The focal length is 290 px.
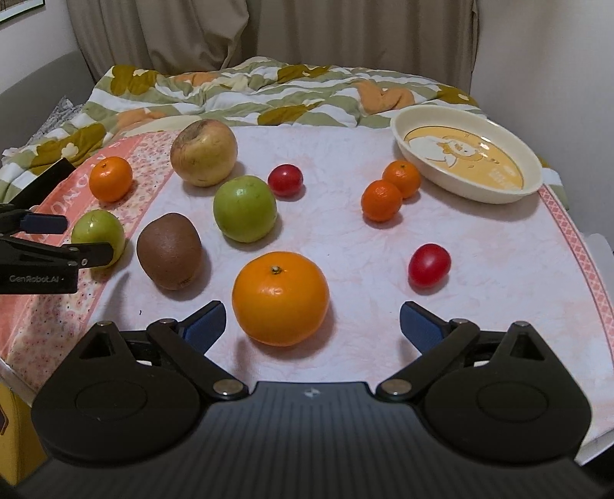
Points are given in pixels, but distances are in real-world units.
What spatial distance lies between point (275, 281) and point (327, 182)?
0.16 metres

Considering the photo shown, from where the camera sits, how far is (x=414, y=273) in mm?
194

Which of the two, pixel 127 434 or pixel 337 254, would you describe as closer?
pixel 127 434

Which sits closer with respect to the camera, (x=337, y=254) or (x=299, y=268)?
(x=299, y=268)

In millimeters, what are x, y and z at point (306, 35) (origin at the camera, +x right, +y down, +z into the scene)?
(-25, -1004, 1167)

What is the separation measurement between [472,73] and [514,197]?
1.27 m

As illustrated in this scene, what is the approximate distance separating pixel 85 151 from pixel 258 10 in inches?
38.77

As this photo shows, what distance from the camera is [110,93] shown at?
2.802 ft

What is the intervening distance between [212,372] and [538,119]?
1.10m

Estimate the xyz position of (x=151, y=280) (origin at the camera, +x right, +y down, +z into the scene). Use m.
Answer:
(-0.131, 0.034, 0.209)

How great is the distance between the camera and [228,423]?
4.5 centimetres

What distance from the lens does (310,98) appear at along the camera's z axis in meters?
0.86

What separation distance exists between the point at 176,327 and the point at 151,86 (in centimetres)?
113.9

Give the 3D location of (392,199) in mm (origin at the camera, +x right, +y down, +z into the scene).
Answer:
(66, -32, 228)

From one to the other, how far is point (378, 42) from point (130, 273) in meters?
1.45

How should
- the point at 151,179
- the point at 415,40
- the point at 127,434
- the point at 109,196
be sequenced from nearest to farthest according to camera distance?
the point at 127,434
the point at 109,196
the point at 151,179
the point at 415,40

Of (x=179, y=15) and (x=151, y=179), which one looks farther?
(x=179, y=15)

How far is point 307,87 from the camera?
3.095ft

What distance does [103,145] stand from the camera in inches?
30.60

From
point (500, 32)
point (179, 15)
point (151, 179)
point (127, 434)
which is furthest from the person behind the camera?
point (179, 15)

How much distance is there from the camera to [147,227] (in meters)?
0.20

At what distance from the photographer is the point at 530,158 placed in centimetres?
27.8

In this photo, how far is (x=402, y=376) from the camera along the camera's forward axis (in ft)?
0.20
